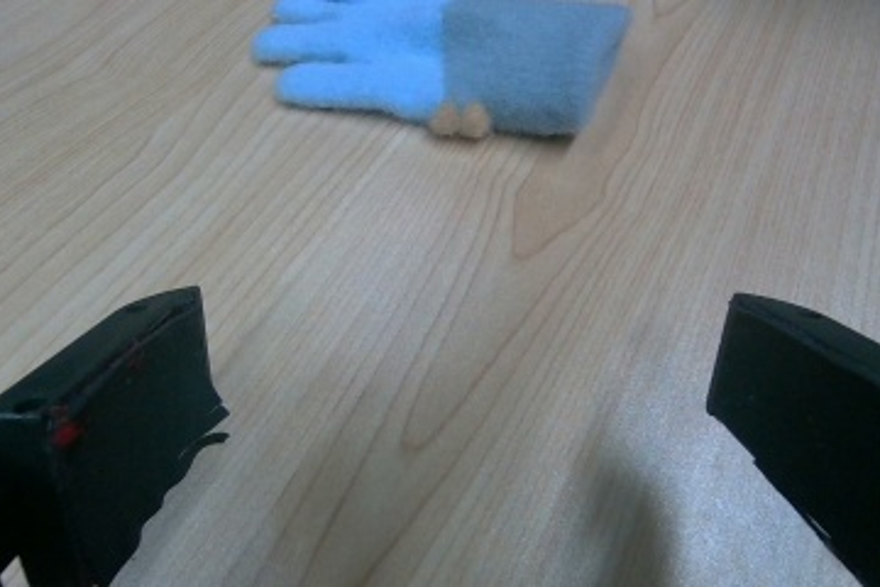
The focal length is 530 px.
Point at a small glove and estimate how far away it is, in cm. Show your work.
Pixel: (465, 67)
Edge pixels: (287, 68), (609, 68)
Apparent size = 609 − 287 = 322 px
Real size ≈ 10.8 cm
Distance from the camera = focal length × real size / apparent size = 530 × 10.8 / 322 = 17.8 cm
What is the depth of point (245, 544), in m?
0.107
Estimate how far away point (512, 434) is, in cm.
11.6
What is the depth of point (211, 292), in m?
0.142
